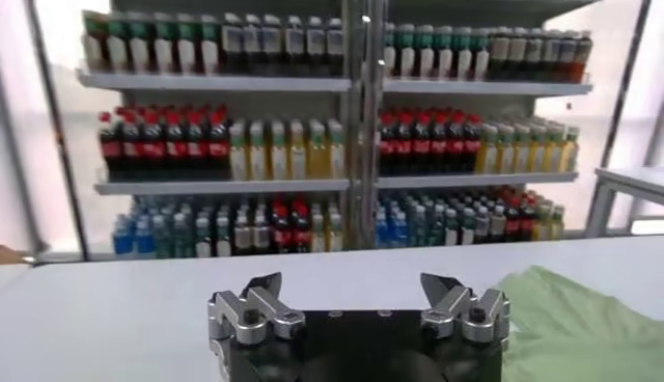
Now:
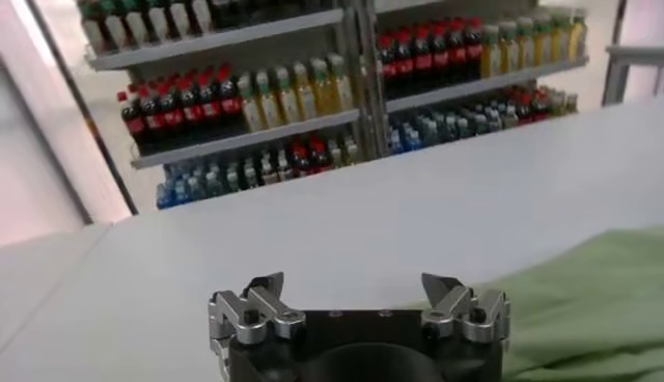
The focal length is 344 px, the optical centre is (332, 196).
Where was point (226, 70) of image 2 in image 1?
[222, 113]
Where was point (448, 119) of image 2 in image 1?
[437, 207]
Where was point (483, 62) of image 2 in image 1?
[479, 158]
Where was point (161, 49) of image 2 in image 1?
[160, 79]
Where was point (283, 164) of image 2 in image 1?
[260, 220]
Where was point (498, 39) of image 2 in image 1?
[495, 140]
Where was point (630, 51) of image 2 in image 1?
[617, 176]
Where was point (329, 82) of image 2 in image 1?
[324, 147]
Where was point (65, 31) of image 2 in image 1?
[69, 42]
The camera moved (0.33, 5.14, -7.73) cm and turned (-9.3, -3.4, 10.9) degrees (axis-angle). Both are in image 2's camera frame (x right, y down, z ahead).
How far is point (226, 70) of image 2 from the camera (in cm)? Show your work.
In image 1: (222, 113)
Lens distortion: small
Without the rotation = (222, 113) rotated by (9.3, 3.4, -10.9) degrees = (220, 75)
Parallax in x = 220 - 226 = -6 px, too small to triangulate
Estimated depth ≈ 132.3 cm
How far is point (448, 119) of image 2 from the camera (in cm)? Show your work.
In image 1: (437, 207)
Lens distortion: small
Without the rotation = (437, 207) rotated by (9.3, 3.4, -10.9) degrees = (456, 128)
Parallax in y = 128 - 119 = 9 px, too small to triangulate
Estimated depth ≈ 141.7 cm
